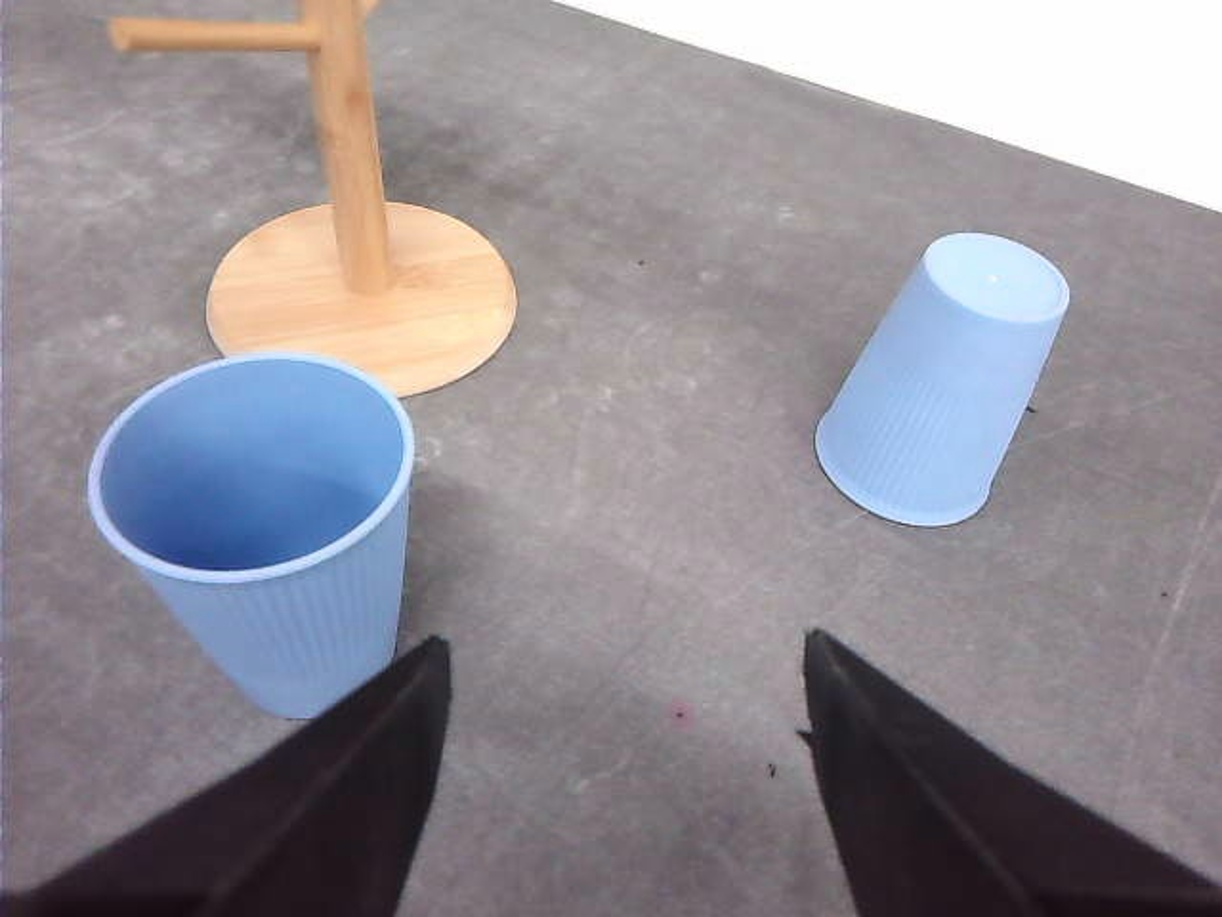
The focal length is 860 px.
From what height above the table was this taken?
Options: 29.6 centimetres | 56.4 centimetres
29.6 centimetres
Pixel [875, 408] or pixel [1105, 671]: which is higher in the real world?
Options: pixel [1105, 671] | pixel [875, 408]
pixel [875, 408]
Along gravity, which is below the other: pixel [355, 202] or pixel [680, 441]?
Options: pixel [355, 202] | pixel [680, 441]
pixel [680, 441]
